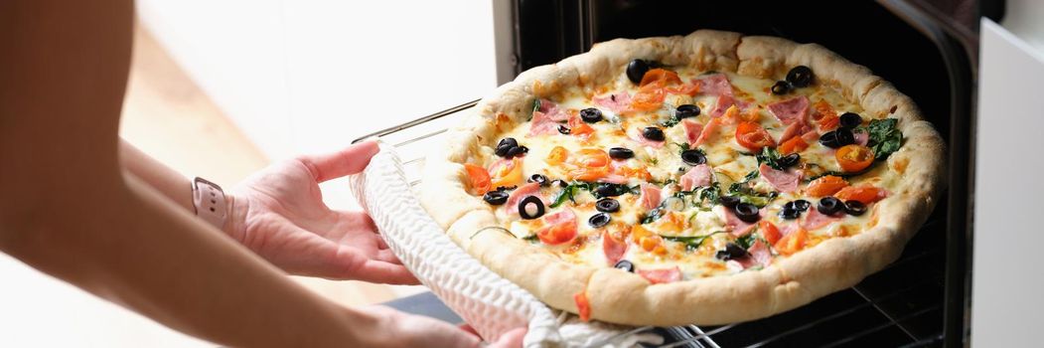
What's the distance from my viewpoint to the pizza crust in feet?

4.1 feet

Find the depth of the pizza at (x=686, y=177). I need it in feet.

4.5 feet

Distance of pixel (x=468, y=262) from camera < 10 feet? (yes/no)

yes

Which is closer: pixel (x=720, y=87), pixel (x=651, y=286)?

pixel (x=651, y=286)

